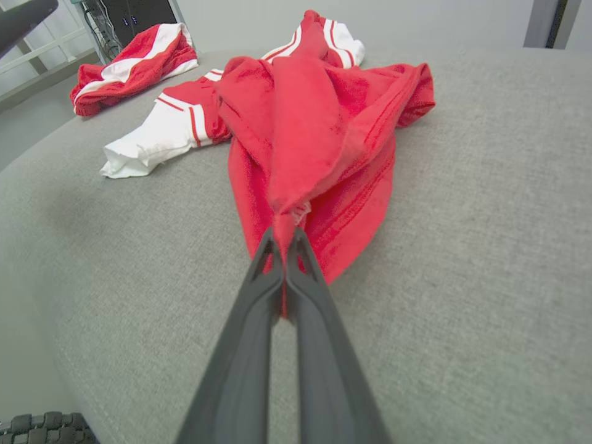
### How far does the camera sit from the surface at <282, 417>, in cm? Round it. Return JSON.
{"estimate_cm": 13}

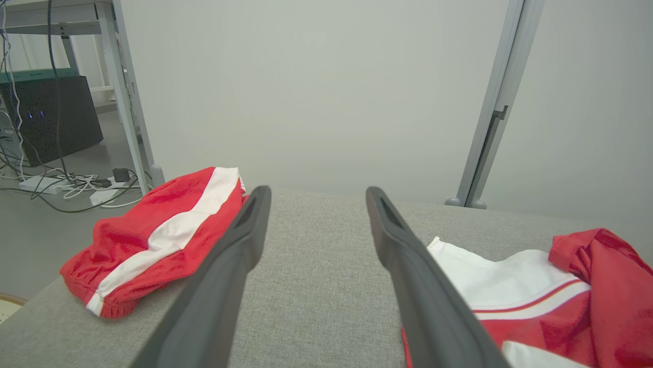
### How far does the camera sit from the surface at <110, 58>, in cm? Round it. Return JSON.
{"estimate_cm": 81}

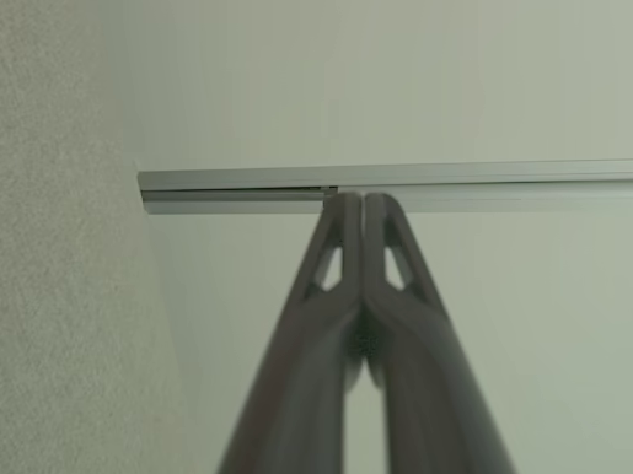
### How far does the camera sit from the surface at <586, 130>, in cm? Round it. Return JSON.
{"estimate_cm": 67}

